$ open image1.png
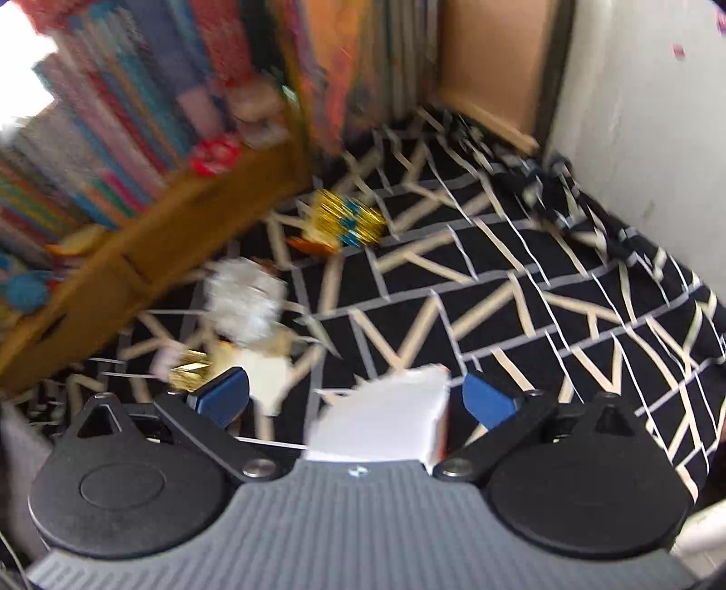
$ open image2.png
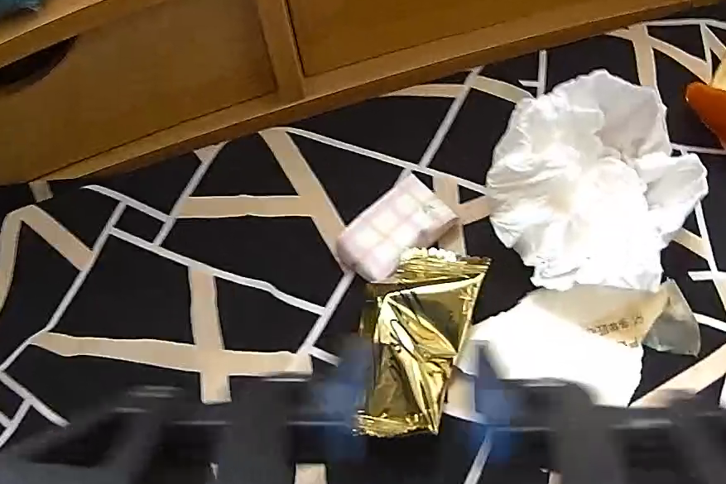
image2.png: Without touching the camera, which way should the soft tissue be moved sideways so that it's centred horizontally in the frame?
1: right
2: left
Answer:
2
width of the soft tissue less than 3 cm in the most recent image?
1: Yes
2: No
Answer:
2
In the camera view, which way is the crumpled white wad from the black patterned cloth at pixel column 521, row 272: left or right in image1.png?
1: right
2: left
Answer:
2
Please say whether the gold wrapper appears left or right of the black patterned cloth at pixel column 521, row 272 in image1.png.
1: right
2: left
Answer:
2
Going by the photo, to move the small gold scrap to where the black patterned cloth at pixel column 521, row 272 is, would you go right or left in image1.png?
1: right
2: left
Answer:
1
